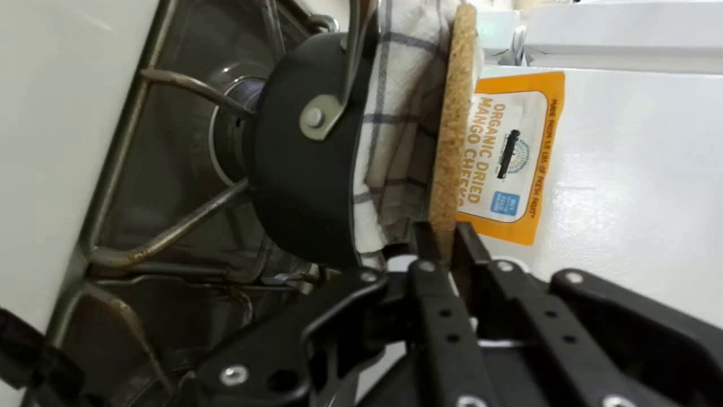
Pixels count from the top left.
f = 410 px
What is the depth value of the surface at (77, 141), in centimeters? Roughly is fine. The depth is 21 cm.
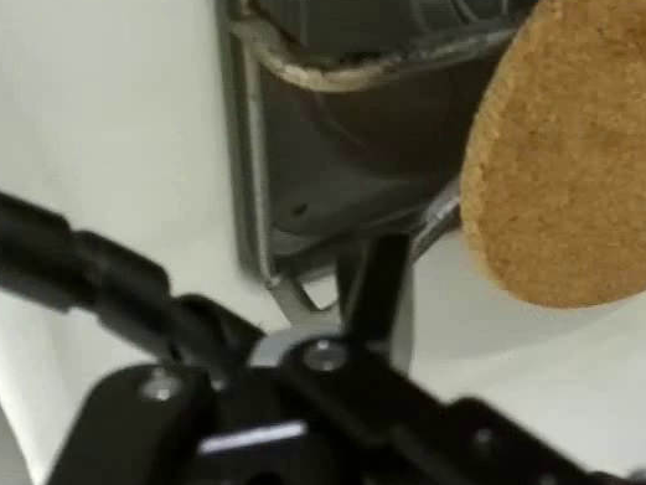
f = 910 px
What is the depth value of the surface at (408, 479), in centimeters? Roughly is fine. The depth is 9 cm.
